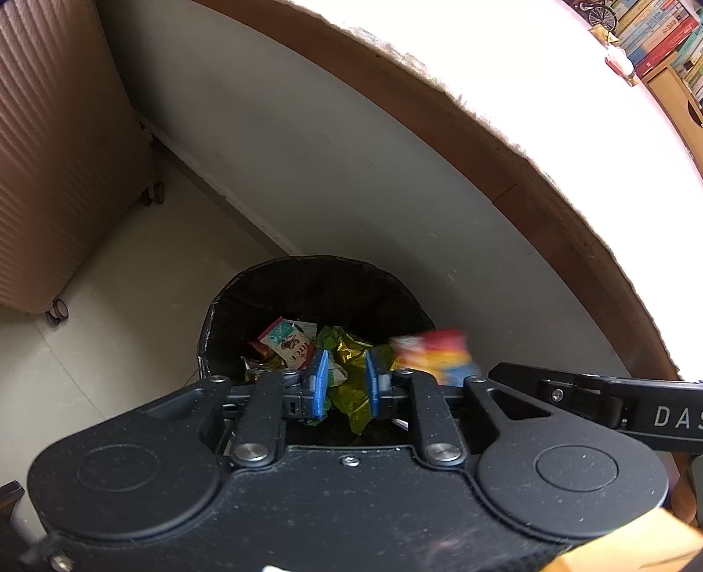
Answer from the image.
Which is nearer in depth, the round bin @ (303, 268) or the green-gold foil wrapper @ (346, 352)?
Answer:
the round bin
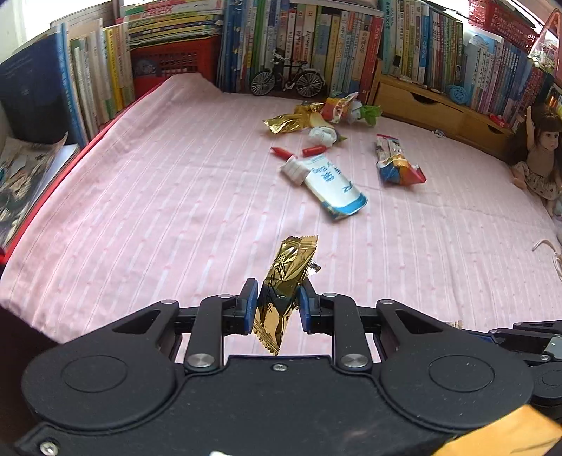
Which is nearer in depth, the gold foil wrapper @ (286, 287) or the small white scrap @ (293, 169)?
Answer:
the gold foil wrapper
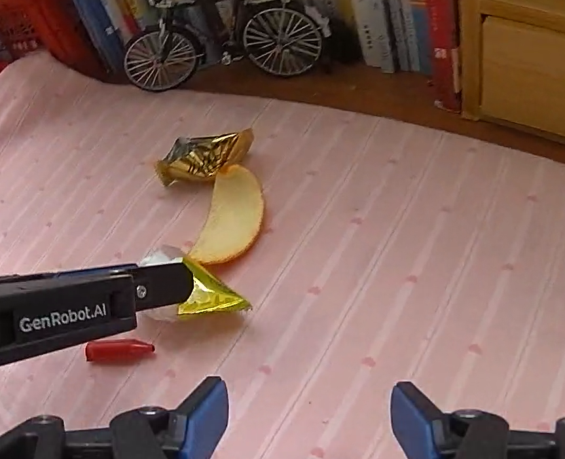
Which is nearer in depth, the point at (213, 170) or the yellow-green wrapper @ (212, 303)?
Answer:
the yellow-green wrapper @ (212, 303)
